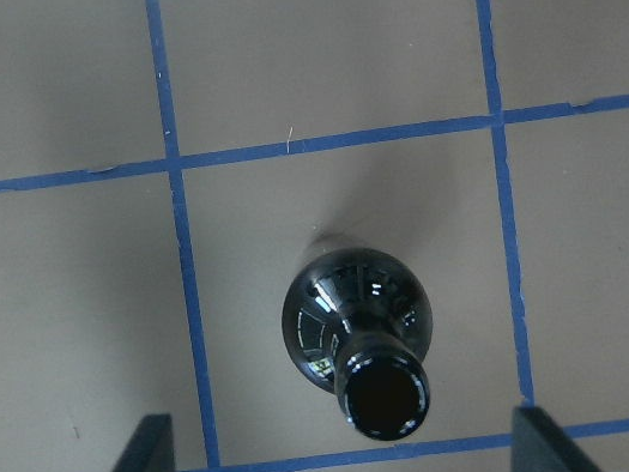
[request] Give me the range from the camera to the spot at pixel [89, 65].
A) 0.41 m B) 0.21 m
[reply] A) 0.41 m
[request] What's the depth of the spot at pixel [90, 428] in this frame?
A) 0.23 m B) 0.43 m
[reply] B) 0.43 m
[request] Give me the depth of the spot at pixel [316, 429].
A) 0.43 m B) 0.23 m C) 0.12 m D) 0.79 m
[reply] A) 0.43 m
